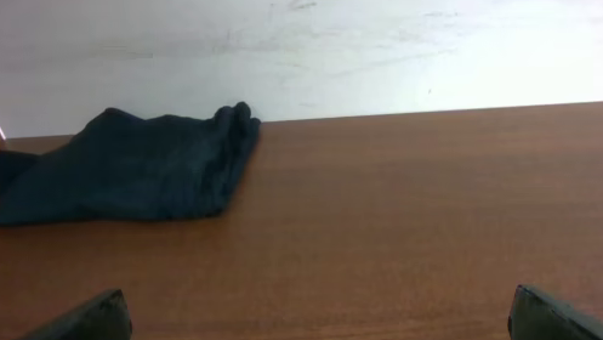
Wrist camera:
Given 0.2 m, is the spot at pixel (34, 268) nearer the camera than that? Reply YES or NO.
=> NO.
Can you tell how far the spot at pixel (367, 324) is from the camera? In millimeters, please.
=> The camera is separated from the spot at pixel (367, 324) by 294 mm.
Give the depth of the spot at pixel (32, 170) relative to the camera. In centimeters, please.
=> The spot at pixel (32, 170) is at a depth of 49.6 cm.
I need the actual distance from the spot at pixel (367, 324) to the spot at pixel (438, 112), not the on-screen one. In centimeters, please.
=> The direct distance between the spot at pixel (367, 324) and the spot at pixel (438, 112) works out to 40.9 cm.
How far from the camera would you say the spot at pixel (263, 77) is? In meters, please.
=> From the lens, the spot at pixel (263, 77) is about 0.606 m away.
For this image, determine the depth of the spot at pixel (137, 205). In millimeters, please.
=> In this image, the depth of the spot at pixel (137, 205) is roughly 438 mm.
